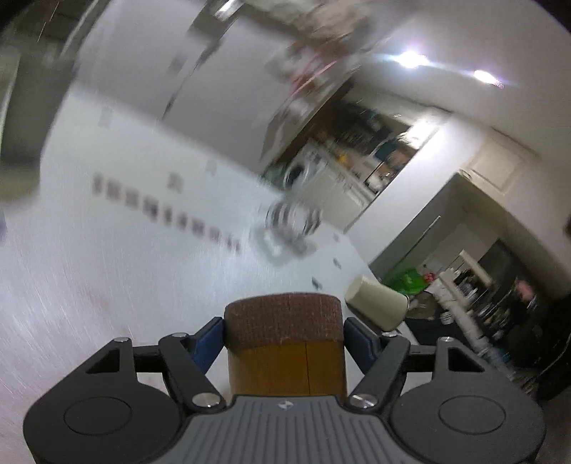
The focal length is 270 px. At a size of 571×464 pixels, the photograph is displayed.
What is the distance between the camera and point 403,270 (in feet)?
6.61

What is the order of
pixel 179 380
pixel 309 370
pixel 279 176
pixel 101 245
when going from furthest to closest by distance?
pixel 279 176 > pixel 101 245 > pixel 309 370 > pixel 179 380

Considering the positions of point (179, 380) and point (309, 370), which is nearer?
point (179, 380)

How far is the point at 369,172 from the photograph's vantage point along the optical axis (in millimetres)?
2760

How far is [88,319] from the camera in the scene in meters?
0.14

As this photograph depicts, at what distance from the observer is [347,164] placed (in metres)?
2.85

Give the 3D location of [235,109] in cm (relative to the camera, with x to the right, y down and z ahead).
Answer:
(-22.2, -66.9, 102.6)

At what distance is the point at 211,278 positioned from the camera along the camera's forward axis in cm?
27.1

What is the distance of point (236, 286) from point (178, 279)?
0.07 m

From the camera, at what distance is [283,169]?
10.896 feet

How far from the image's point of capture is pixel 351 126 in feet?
10.63

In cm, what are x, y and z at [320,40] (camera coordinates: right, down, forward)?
(15.4, -96.1, 85.9)

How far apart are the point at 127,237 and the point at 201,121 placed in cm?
101.5

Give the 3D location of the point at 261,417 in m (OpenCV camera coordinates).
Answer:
(-0.006, 0.037, 0.054)

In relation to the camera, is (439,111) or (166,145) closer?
(166,145)

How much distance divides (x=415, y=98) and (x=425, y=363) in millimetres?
2747

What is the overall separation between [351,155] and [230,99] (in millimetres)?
2439

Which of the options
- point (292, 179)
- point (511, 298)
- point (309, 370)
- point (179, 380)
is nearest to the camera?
point (179, 380)

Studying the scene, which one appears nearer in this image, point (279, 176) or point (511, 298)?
point (511, 298)

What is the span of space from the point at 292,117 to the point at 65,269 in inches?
45.88

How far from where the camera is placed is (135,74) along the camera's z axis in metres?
0.77

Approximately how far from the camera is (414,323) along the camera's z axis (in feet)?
5.10

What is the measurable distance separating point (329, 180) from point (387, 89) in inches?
49.81
